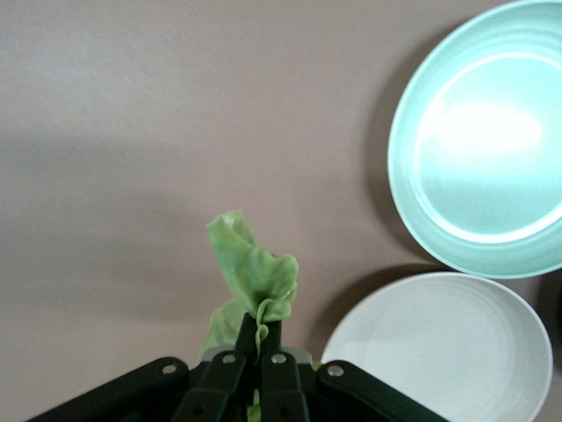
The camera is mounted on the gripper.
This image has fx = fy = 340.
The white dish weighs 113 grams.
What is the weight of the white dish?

The white dish weighs 113 grams.

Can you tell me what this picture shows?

A black gripper holds a crinkled, leafy green item over a pale surface, with two round dishes off to the right.

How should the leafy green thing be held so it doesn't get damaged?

Grip it lightly, since it looks thin and easy to crush or tear.

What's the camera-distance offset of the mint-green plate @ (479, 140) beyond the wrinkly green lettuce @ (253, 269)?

Looks like 11.7 centimeters.

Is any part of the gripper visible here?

Yes, it is.

